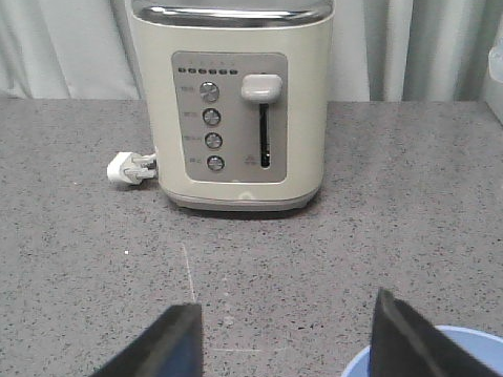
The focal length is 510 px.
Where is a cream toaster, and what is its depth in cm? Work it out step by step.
Location: (234, 57)
Edges: (146, 98), (326, 98)
Size in pixels = 326 − 146 = 180 px
True size ≈ 14.0 cm
Depth = focal length × true size / size in pixels = 510 × 14.0 / 180 = 39.7 cm
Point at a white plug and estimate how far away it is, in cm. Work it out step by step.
Location: (129, 167)
Edges: (130, 184), (134, 153)
Size in pixels = √((134 − 130)² + (184 − 153)²) = 31 px
True size ≈ 3.1 cm
Depth = focal length × true size / size in pixels = 510 × 3.1 / 31 = 51.0 cm
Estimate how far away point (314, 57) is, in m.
0.37
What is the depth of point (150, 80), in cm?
39.1
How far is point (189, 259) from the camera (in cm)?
42.5
